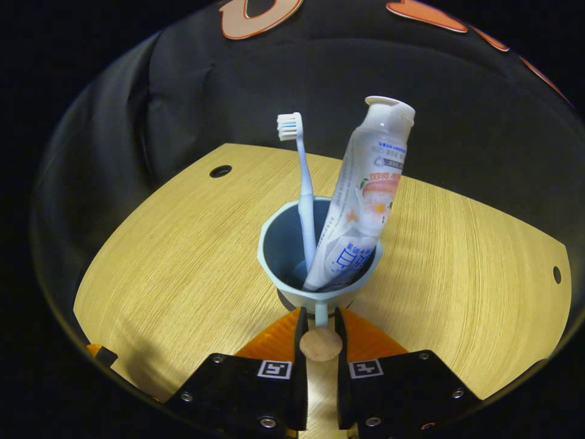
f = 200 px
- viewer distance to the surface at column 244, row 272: 237mm
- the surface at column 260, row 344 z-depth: 86mm
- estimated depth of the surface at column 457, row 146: 213mm
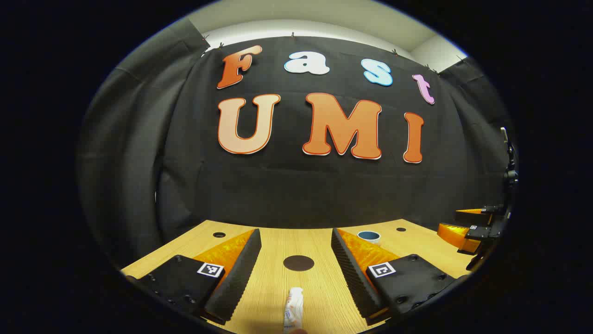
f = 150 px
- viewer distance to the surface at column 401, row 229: 547mm
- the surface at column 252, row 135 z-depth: 581mm
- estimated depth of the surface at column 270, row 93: 574mm
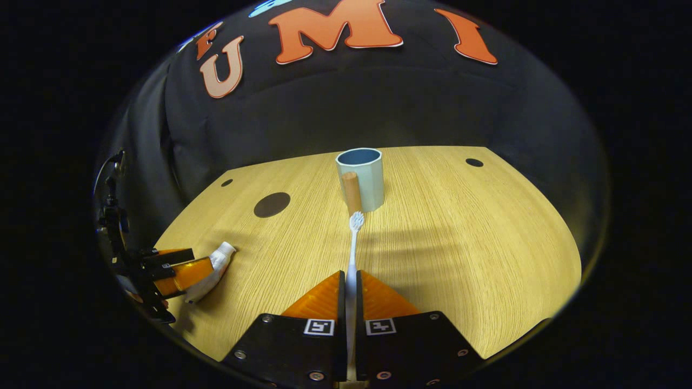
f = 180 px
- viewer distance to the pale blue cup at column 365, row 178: 268mm
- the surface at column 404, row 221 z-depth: 279mm
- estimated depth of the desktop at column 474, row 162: 395mm
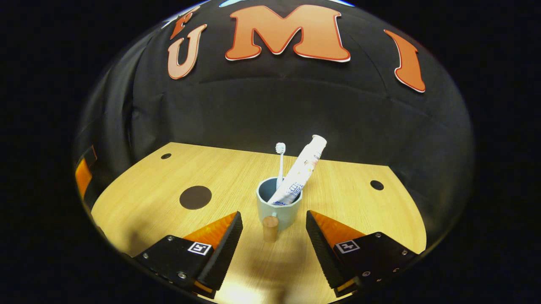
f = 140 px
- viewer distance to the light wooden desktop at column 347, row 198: 302mm
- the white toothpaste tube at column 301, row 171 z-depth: 211mm
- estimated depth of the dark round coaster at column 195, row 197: 299mm
